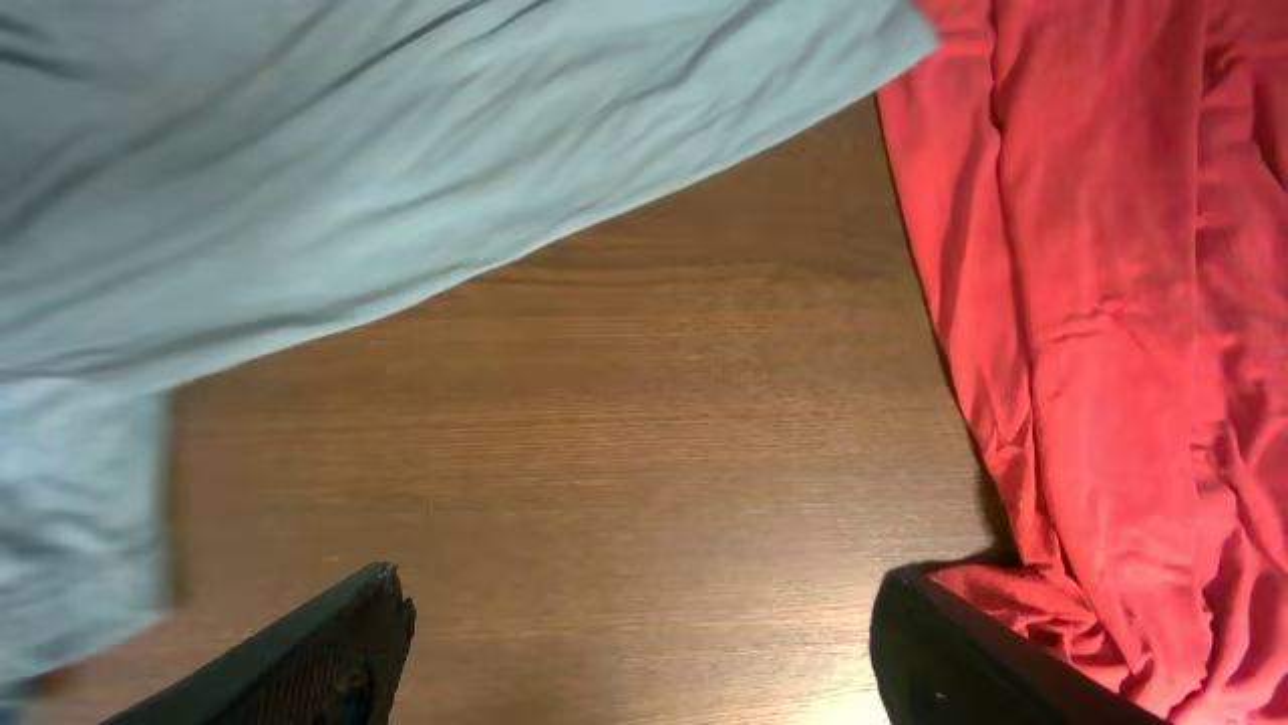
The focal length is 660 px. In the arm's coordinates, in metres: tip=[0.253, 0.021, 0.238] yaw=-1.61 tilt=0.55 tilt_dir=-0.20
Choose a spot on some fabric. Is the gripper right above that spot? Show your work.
Fabric: pixel (1083, 123)
Where the gripper would land: (593, 480)
Error right in the image ≈ 0.271 m
Error up in the image ≈ 0.199 m
Image right, in the arm's axes = (cos(yaw), sin(yaw)) = (cos(-1.61), sin(-1.61)) = (-0.039, -0.999)
Image up, in the arm's axes = (-sin(yaw), cos(yaw)) = (0.999, -0.039)
Move = error right · image right + error up · image up = 0.271 · (-0.039, -0.999) + 0.199 · (0.999, -0.039) = (0.188, -0.278) m
New position = tip + move = (0.253, 0.021) + (0.188, -0.278) = (0.441, -0.257) m
Distance to move = √(0.188² + (-0.278)²) = 0.336 m
Lined up (within 0.02 m)? 0.336 ≥ 0.02, so no
